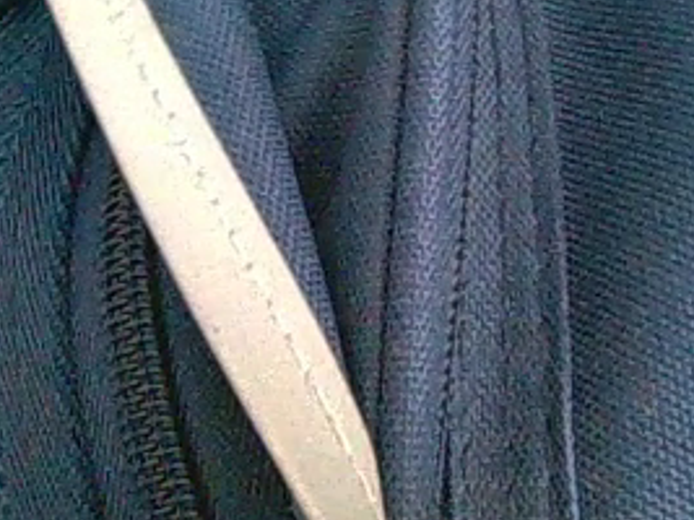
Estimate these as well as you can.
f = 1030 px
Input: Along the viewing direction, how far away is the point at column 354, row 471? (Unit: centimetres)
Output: 8.3 centimetres.
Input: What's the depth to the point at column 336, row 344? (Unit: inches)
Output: 3.5 inches.
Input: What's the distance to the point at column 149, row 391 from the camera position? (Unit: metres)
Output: 0.102 metres.
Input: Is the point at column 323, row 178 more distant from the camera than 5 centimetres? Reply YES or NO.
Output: YES.
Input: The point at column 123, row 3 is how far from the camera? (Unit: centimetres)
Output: 9.0 centimetres.
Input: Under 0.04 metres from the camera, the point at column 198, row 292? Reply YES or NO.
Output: NO.
